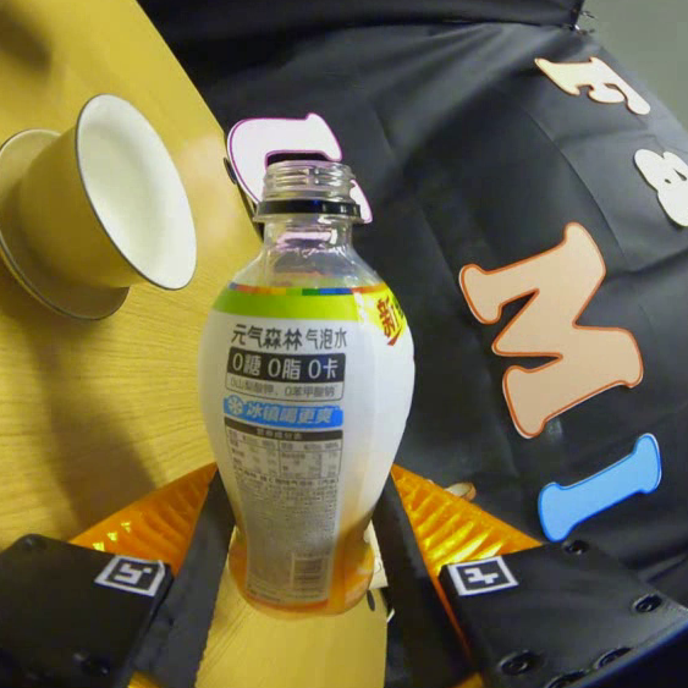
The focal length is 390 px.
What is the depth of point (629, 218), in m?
0.668
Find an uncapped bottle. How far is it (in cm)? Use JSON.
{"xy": [303, 396], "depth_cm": 8.8}
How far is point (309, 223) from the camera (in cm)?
10.9
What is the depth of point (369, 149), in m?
0.828
